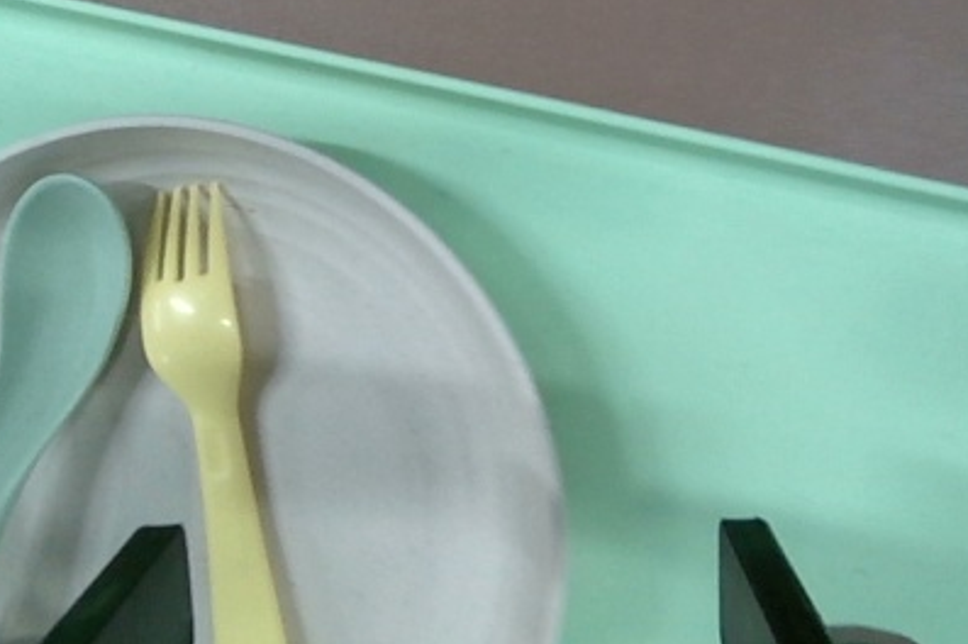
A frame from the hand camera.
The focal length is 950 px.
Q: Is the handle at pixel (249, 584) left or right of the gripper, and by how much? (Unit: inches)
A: 2.2 in left
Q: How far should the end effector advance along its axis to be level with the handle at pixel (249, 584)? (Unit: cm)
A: About 6.9 cm
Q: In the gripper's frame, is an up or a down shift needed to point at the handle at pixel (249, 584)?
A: Down
